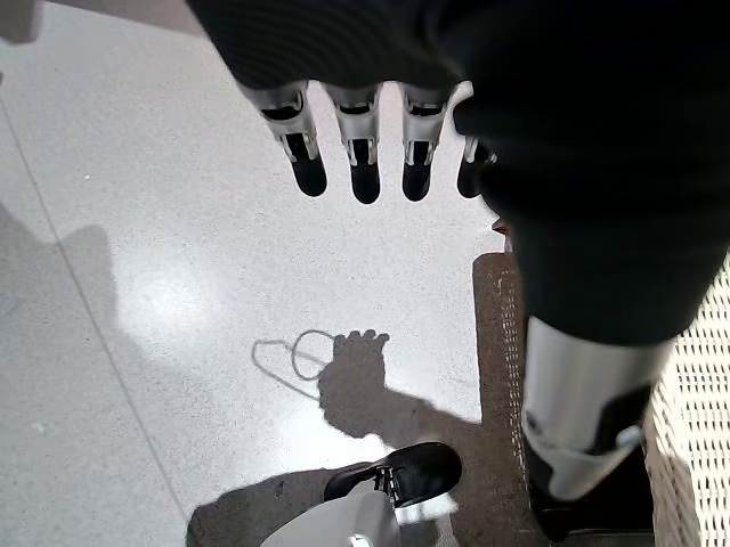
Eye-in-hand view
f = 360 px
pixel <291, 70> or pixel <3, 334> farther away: Pixel <3, 334>
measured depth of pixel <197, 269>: 22.5 in
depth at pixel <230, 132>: 26.1 in
